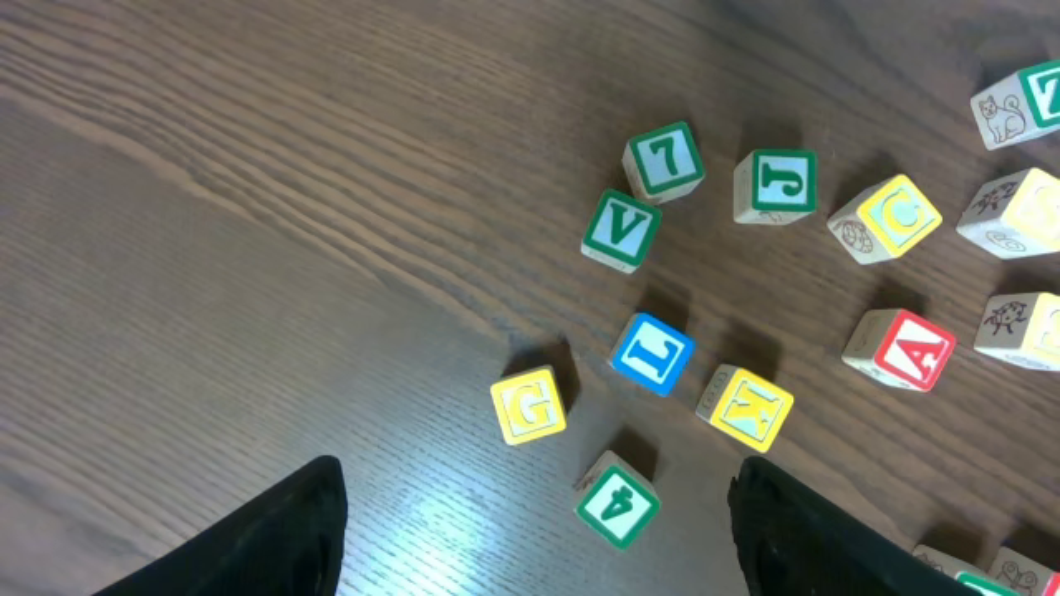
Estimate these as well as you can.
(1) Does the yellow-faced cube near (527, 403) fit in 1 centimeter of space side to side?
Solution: nope
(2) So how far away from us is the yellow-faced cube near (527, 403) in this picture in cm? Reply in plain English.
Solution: Around 25.5 centimeters.
